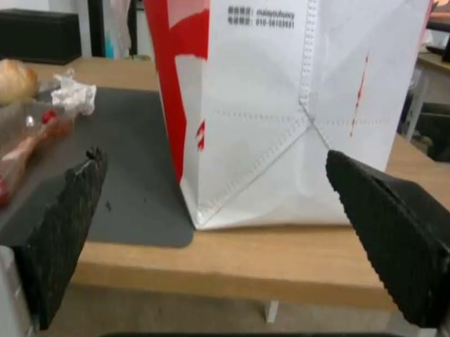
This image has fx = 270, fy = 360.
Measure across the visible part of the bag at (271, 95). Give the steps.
Actual size: about 24.6 cm
Edges: (161, 95), (405, 95)
Apparent size = 405 - 161 = 244 px
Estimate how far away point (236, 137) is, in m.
0.255
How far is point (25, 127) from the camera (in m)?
0.415
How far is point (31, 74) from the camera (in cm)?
51.9
